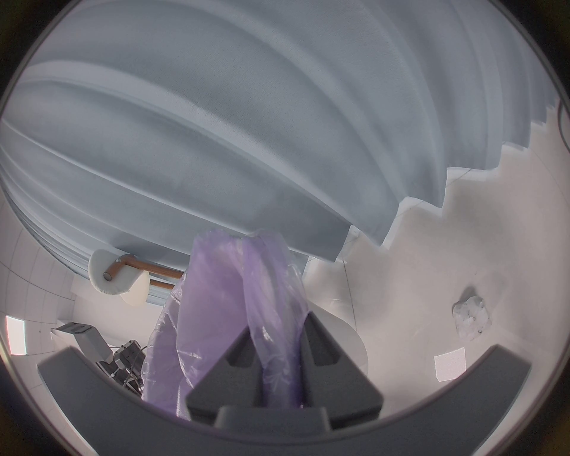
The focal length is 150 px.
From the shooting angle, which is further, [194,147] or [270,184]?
[270,184]

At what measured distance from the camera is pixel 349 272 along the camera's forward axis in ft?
1.651

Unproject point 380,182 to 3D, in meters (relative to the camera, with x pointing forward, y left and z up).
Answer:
(0.316, -0.226, 0.110)

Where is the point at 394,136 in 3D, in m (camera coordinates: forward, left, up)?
(0.222, -0.206, 0.173)

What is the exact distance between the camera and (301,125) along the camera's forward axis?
0.596 ft

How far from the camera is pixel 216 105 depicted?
0.419 ft

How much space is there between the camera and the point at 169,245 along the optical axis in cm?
36.4

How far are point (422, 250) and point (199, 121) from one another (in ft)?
1.777

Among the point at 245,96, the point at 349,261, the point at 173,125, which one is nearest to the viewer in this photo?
the point at 245,96

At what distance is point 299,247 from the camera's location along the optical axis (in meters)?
0.427

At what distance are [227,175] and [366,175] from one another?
0.282 m

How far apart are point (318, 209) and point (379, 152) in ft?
0.696

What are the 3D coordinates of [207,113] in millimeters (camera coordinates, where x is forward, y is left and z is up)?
(128, 81, 122)

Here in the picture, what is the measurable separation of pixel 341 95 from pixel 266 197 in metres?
0.245

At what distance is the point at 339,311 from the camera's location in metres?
0.480

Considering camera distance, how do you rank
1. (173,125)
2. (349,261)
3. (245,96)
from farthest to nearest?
(349,261) > (173,125) > (245,96)

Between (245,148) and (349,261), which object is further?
(349,261)

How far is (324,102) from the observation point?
7.30 inches

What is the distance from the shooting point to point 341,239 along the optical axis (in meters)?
0.499

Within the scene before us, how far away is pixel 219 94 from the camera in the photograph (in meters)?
0.123

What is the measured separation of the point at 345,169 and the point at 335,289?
43.6 centimetres

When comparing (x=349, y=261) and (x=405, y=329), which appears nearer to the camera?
(x=405, y=329)

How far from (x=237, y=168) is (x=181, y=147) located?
115 mm
